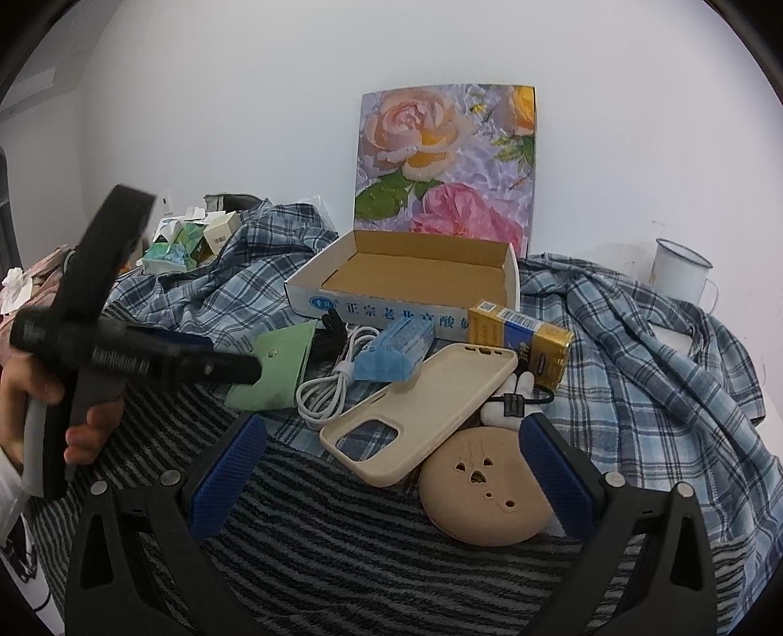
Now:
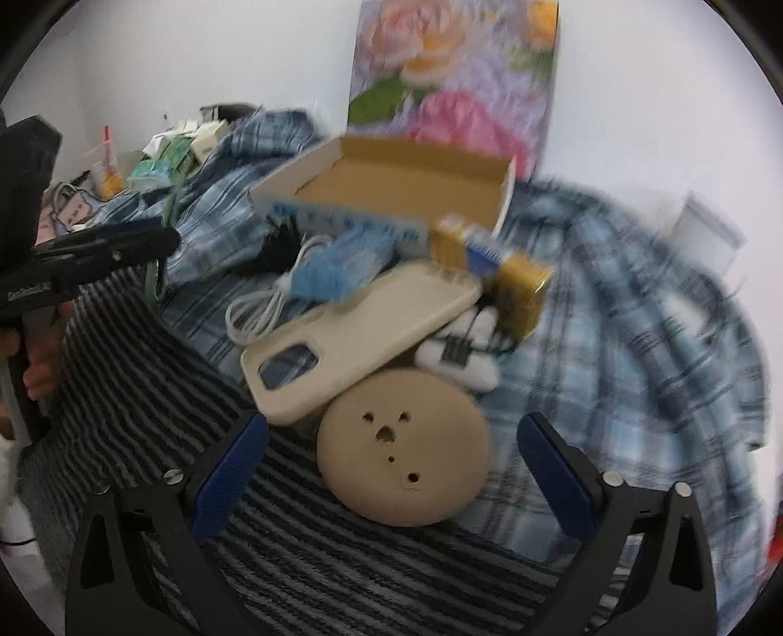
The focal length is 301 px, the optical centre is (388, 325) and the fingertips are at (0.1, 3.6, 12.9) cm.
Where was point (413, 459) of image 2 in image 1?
[505, 491]
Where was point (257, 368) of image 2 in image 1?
[334, 444]
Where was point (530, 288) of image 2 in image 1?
[561, 347]
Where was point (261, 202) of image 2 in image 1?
[296, 295]
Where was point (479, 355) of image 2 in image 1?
[531, 406]
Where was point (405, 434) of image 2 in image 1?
[492, 474]
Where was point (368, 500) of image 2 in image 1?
[478, 531]
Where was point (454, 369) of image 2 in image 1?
[515, 420]
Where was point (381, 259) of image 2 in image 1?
[427, 343]
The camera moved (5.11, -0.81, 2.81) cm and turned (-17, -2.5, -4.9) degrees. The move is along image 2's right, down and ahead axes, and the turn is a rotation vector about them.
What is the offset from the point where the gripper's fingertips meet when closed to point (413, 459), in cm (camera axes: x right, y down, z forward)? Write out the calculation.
Match in image 1: (505, 491)
Lens distortion: too large to triangulate
Depth by eye ≈ 12.2 cm
Right of the camera ≈ 1.1 cm
Down from the camera ≈ 5.9 cm
From the fingertips = (right, down, depth) - fingertips = (1.1, 5.9, 12.2) - (0.1, 3.6, 12.9) = (1.0, 2.3, -0.7) cm
Is that point where the fingertips would close? no
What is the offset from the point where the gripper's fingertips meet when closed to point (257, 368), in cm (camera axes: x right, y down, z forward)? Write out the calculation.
Match in image 1: (334, 444)
Lens distortion: too large to triangulate
Depth by eye ≈ 17.3 cm
Right of the camera ≈ -8.1 cm
Down from the camera ≈ 2.7 cm
From the fingertips = (right, down, depth) - fingertips = (-8.1, 2.7, 17.3) - (0.1, 3.6, 12.9) = (-8.2, -0.9, 4.4) cm
Is that point where the fingertips would close? no
